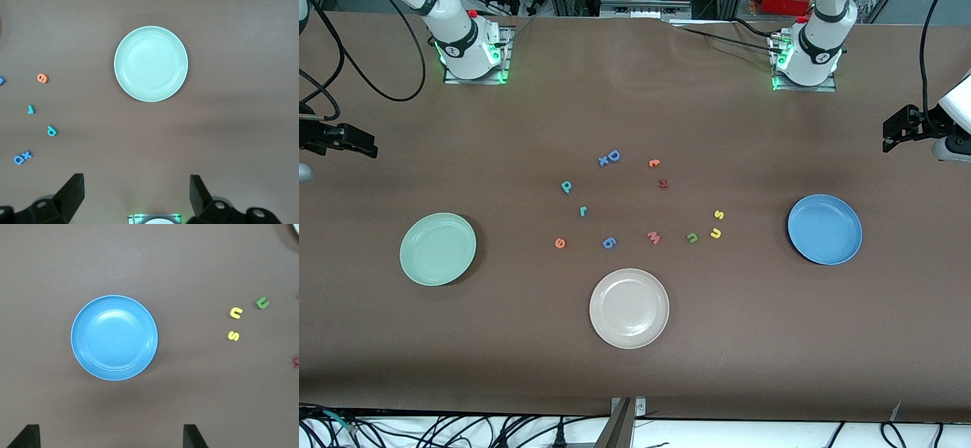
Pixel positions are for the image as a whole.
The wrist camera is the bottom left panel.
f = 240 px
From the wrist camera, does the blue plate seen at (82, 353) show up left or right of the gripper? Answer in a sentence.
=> To line up with the blue plate seen at (82, 353), the gripper must shift left.
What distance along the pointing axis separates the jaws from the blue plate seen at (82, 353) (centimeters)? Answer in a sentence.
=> Moving straight along its axis, the tool tip reaches the level of the blue plate seen at (82, 353) after 40.3 cm.
